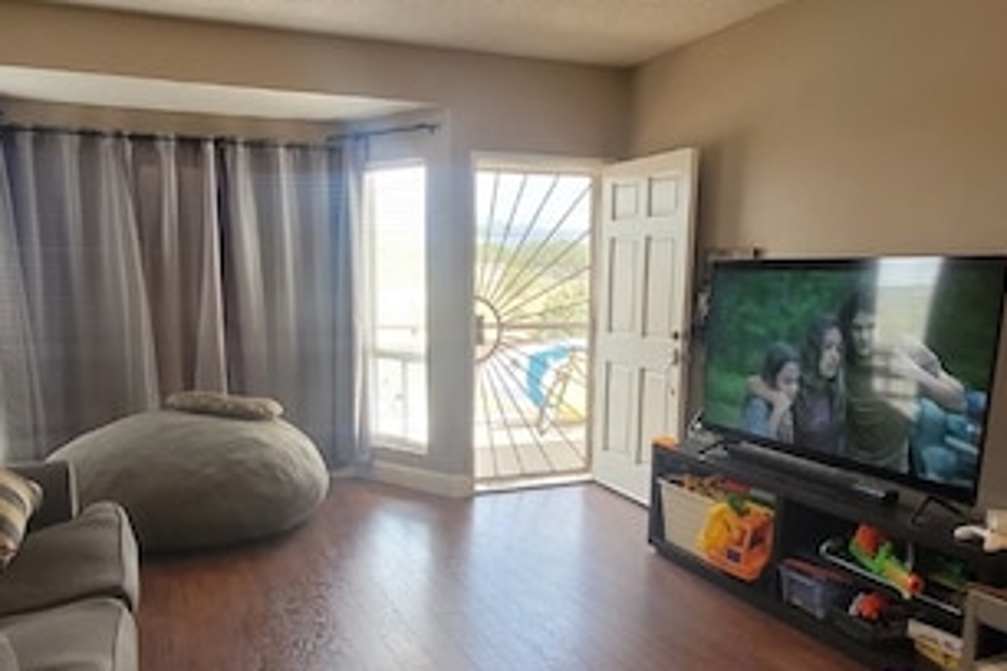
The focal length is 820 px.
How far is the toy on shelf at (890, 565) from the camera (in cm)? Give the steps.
Edge pixels: (853, 533), (919, 594)
Real size ≈ 29.8 cm
Size in pixels = √((919 − 853)² + (594 − 533)²) = 90 px
Distance from the camera = focal length × real size ÷ size in pixels = 820 × 29.8 ÷ 90 = 271.5 cm
